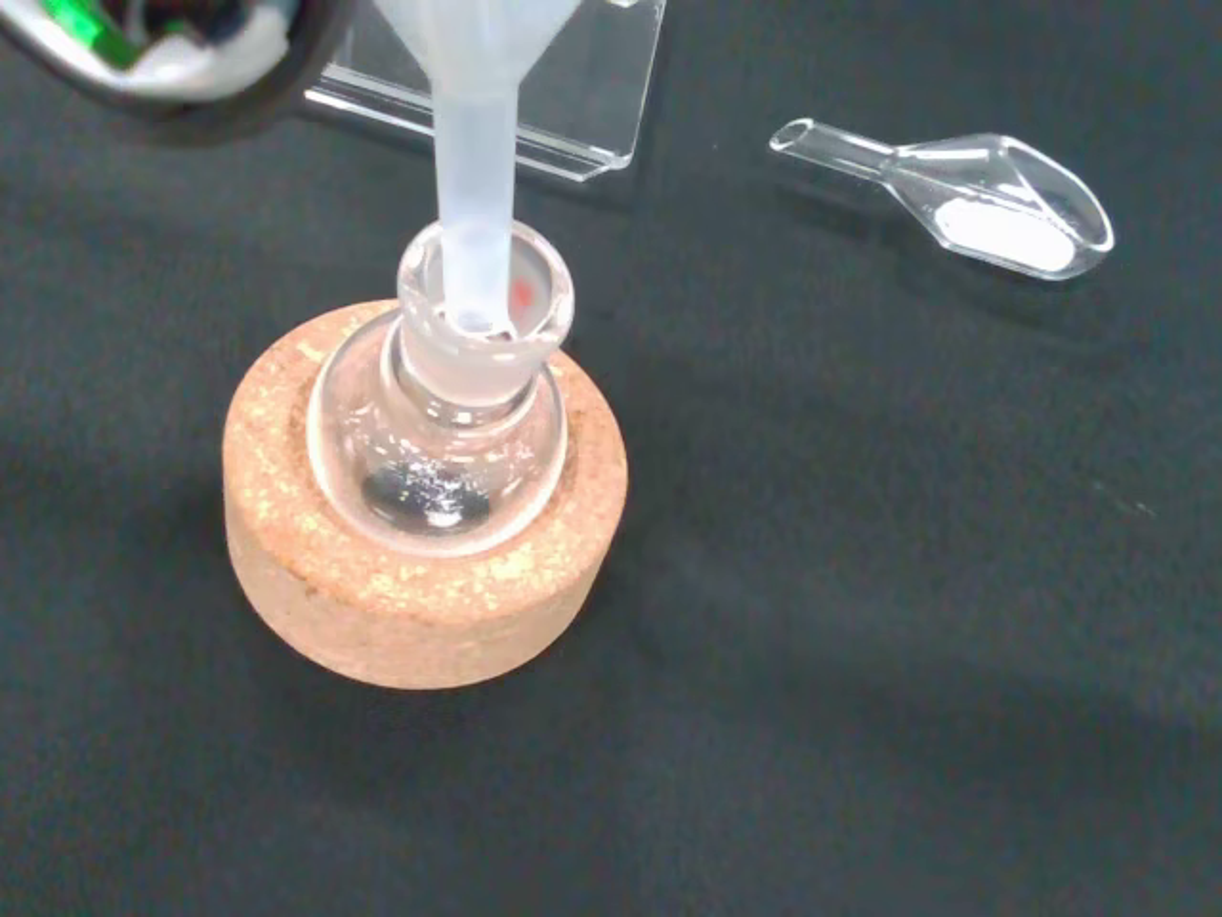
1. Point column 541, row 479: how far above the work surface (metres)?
0.037 metres.
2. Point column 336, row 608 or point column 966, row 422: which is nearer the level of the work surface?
Point column 966, row 422.
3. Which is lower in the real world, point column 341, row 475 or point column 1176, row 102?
Point column 1176, row 102.
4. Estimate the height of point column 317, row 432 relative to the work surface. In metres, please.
0.036 metres.
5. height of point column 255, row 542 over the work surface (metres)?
0.027 metres.
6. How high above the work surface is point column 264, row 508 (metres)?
0.031 metres.
